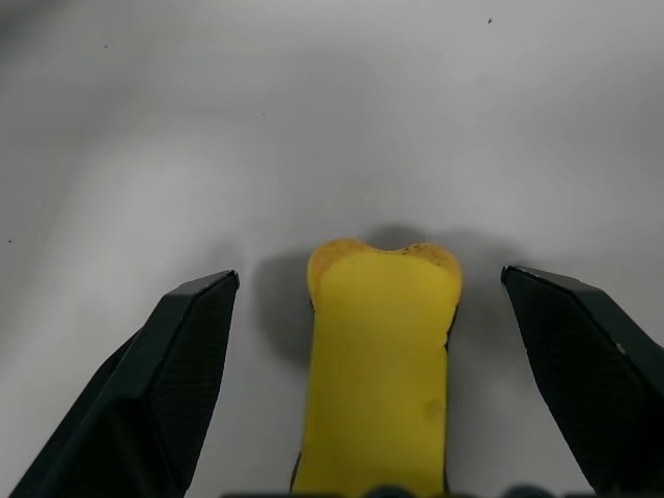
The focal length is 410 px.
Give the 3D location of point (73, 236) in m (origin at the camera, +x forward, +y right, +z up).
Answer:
(0.120, -0.075, 0.004)

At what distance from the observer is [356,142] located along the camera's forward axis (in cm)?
11.9

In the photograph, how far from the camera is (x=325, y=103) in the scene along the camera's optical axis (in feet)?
0.40

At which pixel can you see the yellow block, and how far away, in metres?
(380, 362), 0.083 metres

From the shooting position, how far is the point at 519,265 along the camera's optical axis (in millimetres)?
107

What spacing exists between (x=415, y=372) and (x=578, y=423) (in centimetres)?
3.0

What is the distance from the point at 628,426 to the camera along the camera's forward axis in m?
0.06

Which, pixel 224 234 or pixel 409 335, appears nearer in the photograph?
pixel 409 335

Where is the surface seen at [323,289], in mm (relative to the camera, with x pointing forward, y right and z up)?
(92, -1, -9)

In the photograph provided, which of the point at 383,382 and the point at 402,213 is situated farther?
the point at 402,213

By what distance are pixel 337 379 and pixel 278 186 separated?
0.193 ft

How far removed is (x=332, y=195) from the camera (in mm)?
116

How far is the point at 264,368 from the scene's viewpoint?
105mm

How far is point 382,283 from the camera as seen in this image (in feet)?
0.29

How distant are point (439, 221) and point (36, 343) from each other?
0.12 metres

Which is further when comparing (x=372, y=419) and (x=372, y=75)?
(x=372, y=75)

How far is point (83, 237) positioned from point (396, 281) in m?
0.09

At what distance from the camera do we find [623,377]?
0.06m
